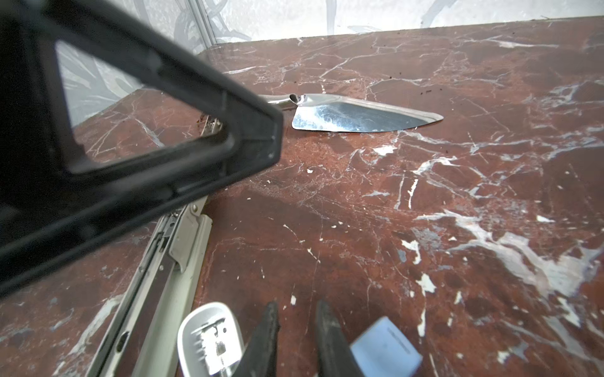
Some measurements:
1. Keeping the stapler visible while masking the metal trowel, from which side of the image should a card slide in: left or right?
Right
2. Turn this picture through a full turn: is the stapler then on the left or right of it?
Left
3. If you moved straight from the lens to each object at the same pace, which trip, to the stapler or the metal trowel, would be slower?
The metal trowel
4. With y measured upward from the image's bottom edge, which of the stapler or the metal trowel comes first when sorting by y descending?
The metal trowel
